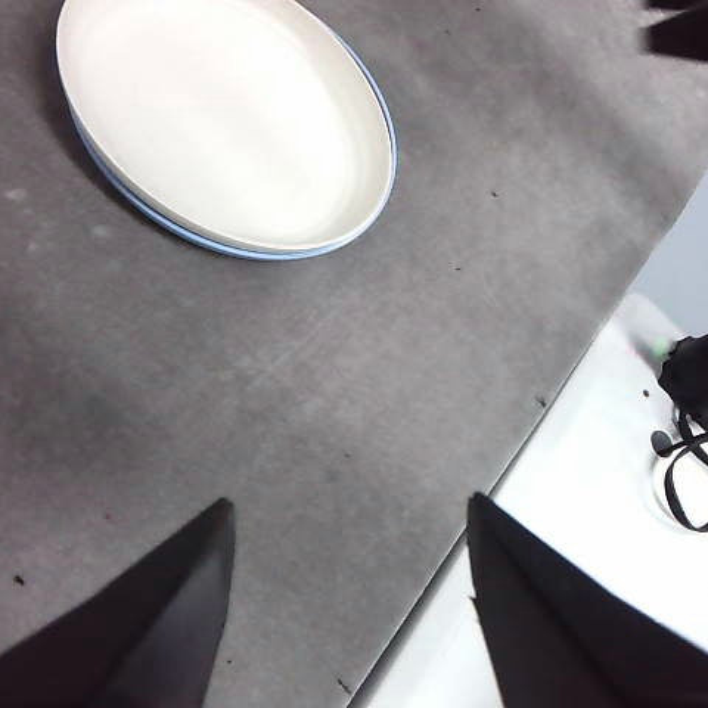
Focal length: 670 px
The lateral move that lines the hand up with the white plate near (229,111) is 78 millimeters to the left.
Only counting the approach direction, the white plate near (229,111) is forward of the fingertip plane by 338 millimeters.
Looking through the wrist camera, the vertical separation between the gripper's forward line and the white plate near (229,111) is 67 millimeters up.
